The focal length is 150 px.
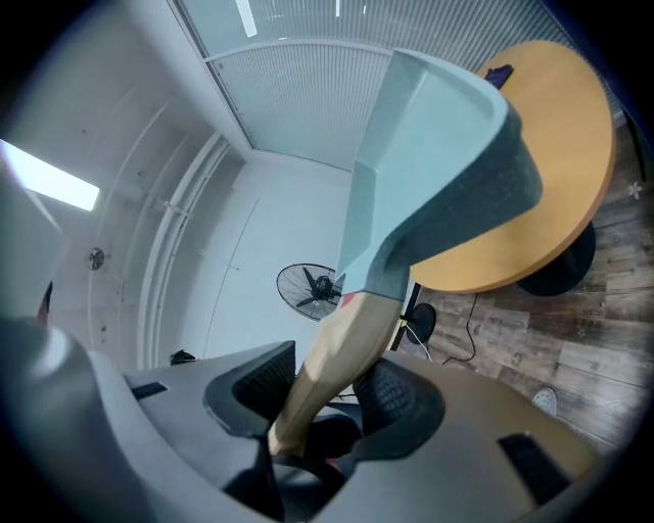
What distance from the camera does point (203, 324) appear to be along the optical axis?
1.519m

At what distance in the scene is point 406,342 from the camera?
1.418 metres

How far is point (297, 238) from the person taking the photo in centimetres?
152.9

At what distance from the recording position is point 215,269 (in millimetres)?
1552

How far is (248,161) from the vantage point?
1.635 m

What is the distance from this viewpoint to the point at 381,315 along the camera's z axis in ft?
0.242

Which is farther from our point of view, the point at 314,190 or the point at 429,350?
the point at 314,190

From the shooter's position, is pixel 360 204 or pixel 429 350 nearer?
pixel 360 204

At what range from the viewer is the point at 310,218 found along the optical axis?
1.537 meters

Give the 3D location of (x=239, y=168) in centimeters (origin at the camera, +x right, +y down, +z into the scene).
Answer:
(-113.4, -122.9, 163.8)

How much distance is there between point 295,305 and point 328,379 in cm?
144.0

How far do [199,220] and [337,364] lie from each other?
7.593ft

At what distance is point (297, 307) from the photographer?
4.735 feet

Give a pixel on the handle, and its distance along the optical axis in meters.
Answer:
(341, 347), 0.071 meters

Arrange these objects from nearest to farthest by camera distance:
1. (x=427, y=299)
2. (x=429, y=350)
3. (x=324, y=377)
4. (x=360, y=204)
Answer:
(x=324, y=377), (x=360, y=204), (x=429, y=350), (x=427, y=299)

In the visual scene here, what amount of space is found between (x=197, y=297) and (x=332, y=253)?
1718 mm

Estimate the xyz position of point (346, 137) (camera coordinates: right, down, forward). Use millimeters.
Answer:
(146, -991, 1008)

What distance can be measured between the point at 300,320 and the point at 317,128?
1731 mm
